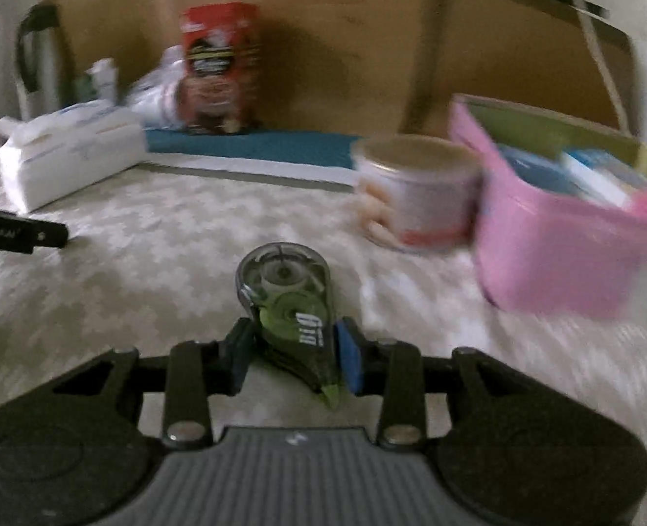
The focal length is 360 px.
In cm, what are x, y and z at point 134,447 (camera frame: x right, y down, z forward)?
(-3.0, 3.1, 4.9)

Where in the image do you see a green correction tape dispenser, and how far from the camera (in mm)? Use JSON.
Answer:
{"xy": [289, 302], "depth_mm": 141}

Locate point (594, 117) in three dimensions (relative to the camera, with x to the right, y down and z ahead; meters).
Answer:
(0.407, -0.203, 0.396)

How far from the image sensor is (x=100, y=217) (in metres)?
0.250

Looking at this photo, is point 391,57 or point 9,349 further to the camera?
point 391,57

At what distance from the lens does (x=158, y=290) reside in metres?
0.187

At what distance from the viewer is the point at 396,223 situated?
0.216 meters

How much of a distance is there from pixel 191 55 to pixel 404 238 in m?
0.387

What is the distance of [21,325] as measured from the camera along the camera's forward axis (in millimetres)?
149

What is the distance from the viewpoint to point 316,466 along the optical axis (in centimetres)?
5.1

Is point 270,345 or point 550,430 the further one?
point 270,345

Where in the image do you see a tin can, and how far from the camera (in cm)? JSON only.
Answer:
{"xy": [416, 190], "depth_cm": 20.1}

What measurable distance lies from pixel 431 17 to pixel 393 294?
16.77 inches

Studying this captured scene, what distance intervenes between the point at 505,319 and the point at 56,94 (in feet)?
2.293

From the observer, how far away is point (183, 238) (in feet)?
0.757

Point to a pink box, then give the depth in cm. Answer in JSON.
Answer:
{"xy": [573, 229], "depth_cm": 14.7}

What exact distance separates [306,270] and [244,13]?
408mm

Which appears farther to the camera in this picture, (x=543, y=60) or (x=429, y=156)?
(x=543, y=60)

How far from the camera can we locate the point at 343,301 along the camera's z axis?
187 mm

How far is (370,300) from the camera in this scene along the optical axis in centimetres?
18.9
